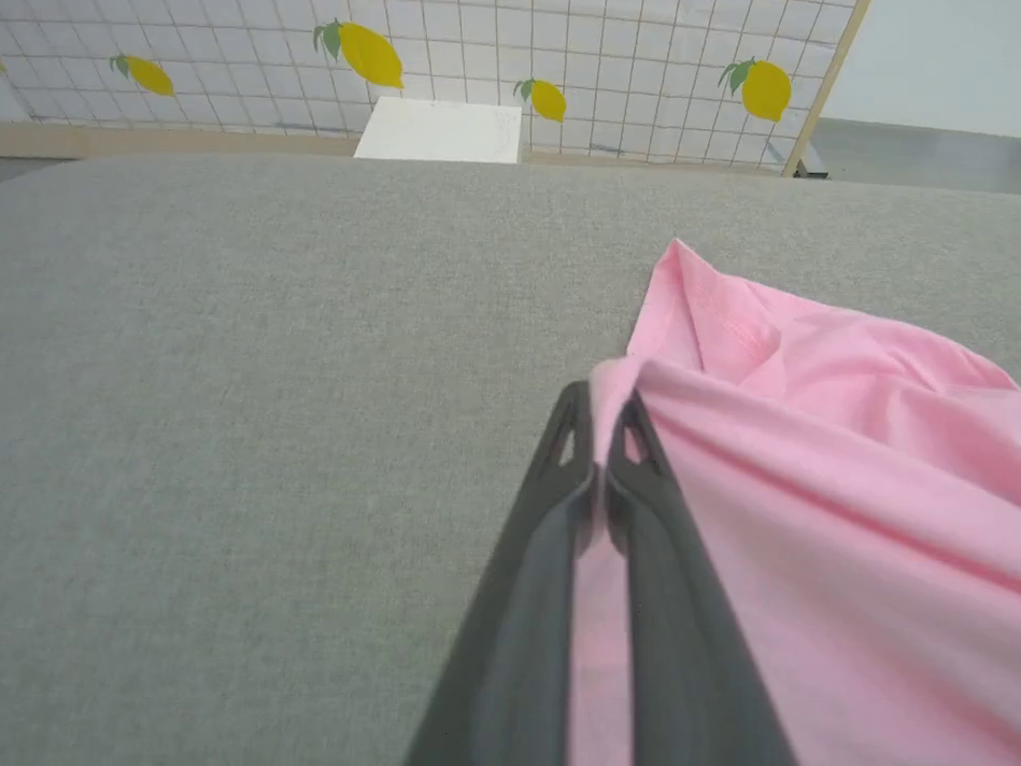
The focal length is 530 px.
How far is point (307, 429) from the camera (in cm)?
22.9
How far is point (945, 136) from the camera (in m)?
1.031
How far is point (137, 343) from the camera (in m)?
0.251
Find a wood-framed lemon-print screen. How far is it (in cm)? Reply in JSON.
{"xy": [538, 57], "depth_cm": 69.9}
